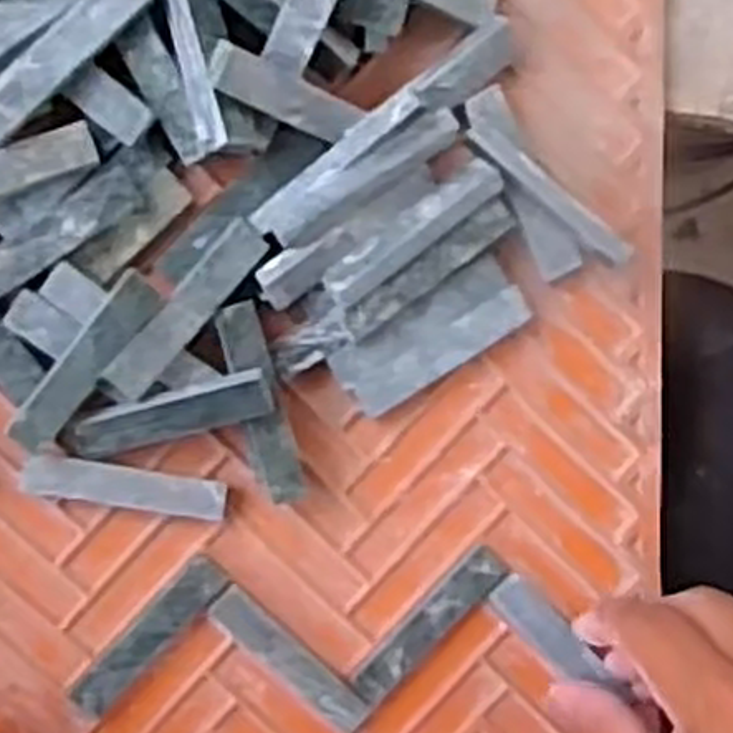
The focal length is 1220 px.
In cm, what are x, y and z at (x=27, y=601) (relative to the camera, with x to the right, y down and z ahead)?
(-10.9, 7.5, 38.5)

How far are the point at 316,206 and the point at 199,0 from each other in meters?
0.067

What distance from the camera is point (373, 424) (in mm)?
402

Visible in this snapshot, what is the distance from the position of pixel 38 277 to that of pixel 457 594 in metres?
0.165

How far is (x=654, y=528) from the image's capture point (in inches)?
16.09

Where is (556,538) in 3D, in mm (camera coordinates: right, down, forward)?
(64, 58, 408)

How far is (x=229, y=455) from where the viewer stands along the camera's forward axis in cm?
39.8

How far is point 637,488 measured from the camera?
410 millimetres

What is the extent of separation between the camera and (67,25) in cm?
37.1

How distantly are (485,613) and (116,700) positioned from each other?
0.411 ft

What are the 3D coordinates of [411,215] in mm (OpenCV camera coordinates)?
(14, -45, 389)

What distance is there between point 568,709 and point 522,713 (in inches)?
0.73

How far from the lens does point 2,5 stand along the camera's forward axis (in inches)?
14.72

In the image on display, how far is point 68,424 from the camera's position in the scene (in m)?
0.382

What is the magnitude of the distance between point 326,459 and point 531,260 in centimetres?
9.3

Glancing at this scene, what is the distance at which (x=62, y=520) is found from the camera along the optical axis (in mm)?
391

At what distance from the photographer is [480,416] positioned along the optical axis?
1.338 feet

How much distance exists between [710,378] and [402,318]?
12.6 cm
